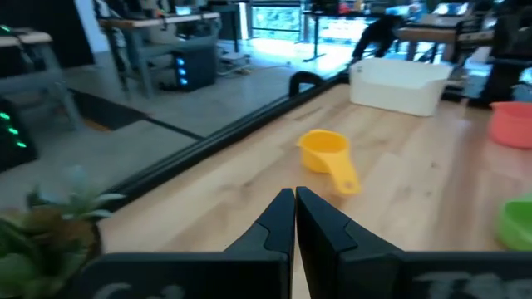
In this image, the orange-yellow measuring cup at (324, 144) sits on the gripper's right.
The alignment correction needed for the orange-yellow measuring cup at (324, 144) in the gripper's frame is 8 centimeters to the right and 8 centimeters down.
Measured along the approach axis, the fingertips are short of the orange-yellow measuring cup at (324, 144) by 31 centimeters.
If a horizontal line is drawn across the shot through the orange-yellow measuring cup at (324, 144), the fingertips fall below it.
